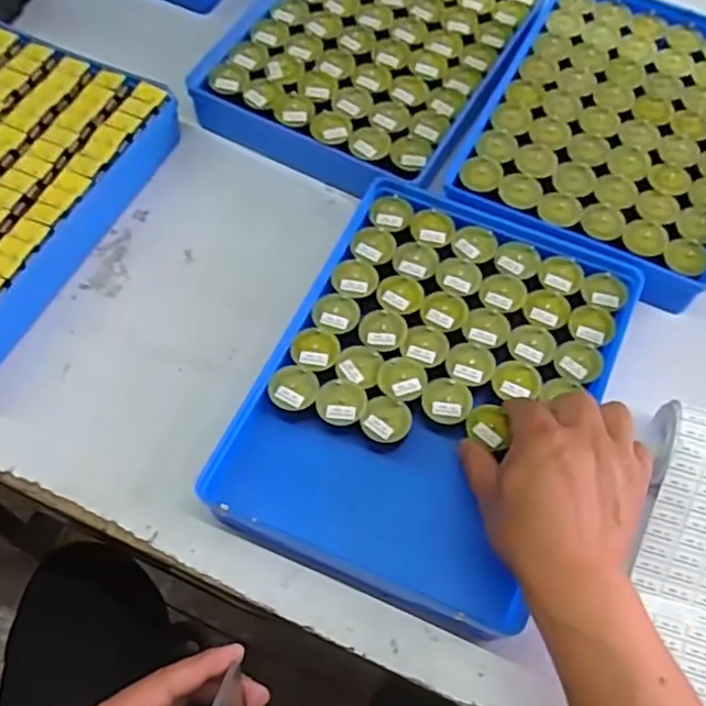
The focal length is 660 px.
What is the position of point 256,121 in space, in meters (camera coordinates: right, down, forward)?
(-0.086, -0.192, 0.639)

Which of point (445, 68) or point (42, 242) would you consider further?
point (445, 68)

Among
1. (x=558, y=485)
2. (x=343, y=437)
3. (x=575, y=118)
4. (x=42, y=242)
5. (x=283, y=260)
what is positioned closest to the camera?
(x=558, y=485)

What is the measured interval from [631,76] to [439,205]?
9.80 inches

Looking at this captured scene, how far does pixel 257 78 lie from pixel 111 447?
36.8 cm

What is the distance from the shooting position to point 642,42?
71.5 centimetres

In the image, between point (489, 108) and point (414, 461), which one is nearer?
point (414, 461)

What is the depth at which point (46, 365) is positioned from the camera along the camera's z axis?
0.518m

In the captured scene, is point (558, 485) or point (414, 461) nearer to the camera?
point (558, 485)

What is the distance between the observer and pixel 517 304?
0.536m

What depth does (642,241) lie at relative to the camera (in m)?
0.581

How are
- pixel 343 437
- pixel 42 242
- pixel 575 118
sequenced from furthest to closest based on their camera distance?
pixel 575 118 > pixel 42 242 > pixel 343 437

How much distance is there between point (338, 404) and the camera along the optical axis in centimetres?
47.6

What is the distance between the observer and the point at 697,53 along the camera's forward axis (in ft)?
2.334

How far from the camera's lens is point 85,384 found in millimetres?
509

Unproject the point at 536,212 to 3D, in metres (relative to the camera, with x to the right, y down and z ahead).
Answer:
(0.151, -0.107, 0.594)

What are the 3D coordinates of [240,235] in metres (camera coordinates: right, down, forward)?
(-0.097, -0.091, 0.601)

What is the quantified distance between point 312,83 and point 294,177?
0.084 meters

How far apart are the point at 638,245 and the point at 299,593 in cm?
39.4

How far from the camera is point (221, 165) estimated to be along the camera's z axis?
64.8cm

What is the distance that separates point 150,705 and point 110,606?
1.312 feet

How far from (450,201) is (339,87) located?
16.3cm

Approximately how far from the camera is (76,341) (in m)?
0.529
